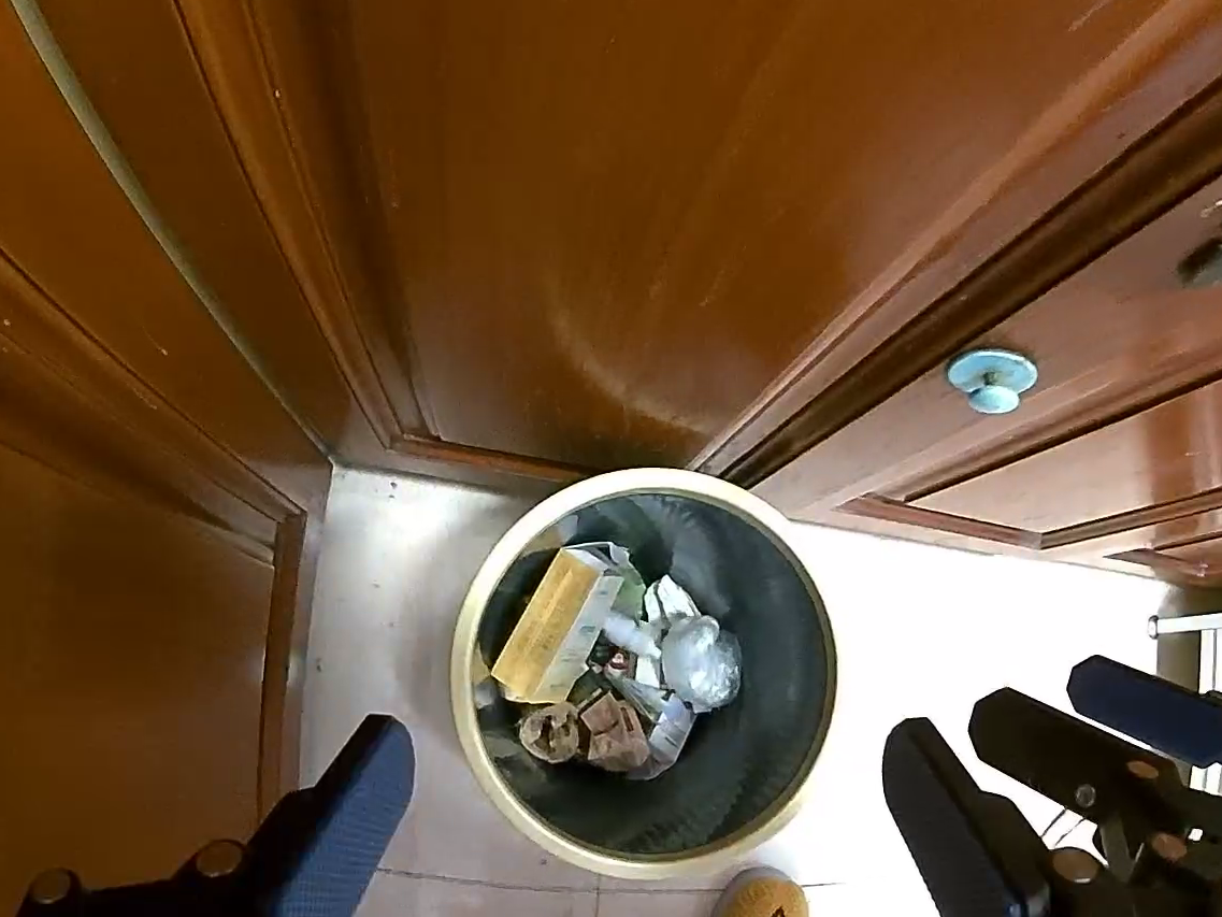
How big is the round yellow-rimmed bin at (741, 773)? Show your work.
True size ≈ 23.5 cm
Opposite edges: (642, 469), (642, 877)
Size in pixels = 877 - 469 = 408 px
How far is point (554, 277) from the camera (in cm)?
23.1
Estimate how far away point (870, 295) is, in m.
0.212
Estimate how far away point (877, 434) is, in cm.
31.6
